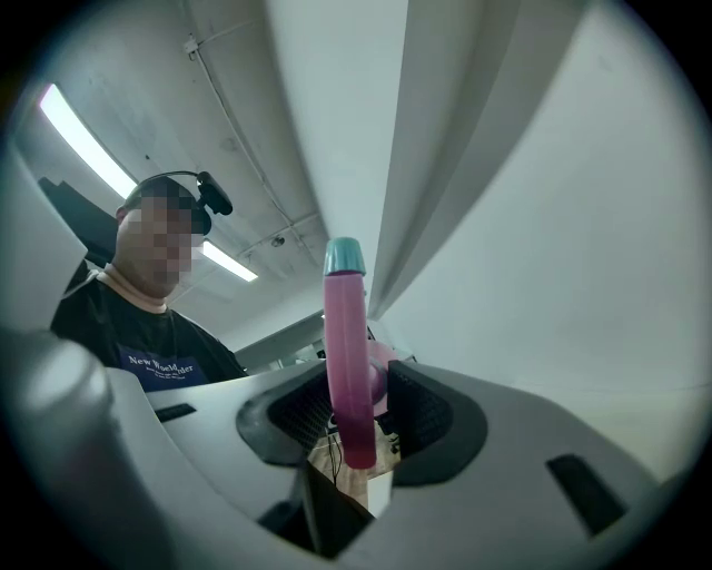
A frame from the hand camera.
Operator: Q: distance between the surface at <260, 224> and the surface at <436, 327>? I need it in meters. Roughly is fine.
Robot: 2.7
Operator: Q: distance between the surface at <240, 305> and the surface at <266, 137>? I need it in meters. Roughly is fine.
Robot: 3.7
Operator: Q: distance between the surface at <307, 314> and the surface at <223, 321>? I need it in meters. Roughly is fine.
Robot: 2.3
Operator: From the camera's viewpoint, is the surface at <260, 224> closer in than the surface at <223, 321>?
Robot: Yes
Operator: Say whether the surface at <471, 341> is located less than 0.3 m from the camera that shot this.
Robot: No
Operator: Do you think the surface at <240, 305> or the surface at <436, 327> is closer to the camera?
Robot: surface at <436, 327>
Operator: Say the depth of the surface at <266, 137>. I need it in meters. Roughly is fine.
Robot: 1.2
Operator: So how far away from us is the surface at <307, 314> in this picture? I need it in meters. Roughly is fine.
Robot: 3.6
